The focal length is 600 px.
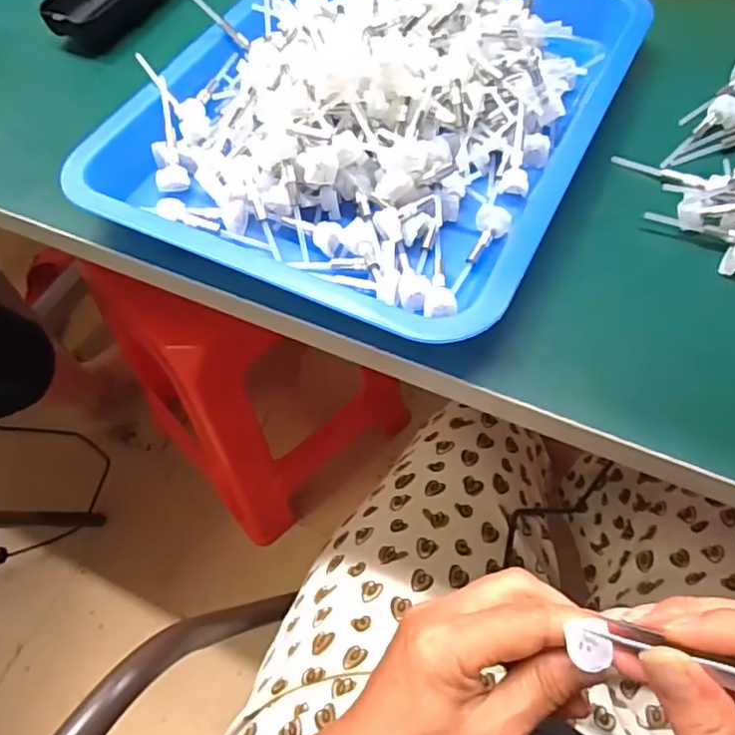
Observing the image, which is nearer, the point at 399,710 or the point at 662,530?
the point at 399,710

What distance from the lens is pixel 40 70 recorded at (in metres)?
0.453

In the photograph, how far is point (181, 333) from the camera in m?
0.664

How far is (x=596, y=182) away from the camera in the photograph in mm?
362

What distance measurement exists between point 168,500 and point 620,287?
93.4 centimetres

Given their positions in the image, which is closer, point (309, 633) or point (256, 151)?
point (256, 151)

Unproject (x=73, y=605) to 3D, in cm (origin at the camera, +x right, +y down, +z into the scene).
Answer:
(-49.1, 40.0, 98.1)

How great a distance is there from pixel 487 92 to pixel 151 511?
93.2 centimetres

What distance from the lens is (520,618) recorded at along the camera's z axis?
9.08 inches

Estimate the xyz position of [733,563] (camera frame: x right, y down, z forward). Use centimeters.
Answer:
(29.3, 15.8, 46.8)

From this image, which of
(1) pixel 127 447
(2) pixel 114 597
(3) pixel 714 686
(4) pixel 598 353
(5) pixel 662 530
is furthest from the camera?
(1) pixel 127 447

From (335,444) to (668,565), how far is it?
56.6 centimetres

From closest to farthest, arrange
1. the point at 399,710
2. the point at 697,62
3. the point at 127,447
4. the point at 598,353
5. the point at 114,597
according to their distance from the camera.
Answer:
1. the point at 399,710
2. the point at 598,353
3. the point at 697,62
4. the point at 114,597
5. the point at 127,447

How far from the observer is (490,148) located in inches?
14.11

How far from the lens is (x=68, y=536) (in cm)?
104.0

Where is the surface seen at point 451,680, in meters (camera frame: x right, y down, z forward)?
(0.032, 0.120, 0.221)

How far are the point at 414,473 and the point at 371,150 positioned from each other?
0.959ft

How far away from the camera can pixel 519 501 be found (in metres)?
0.521

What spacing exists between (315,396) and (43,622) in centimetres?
59.8

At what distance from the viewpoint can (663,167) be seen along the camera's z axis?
1.193 feet

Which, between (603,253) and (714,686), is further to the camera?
(603,253)

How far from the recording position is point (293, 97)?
0.338 m

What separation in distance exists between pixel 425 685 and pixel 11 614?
1.029 m
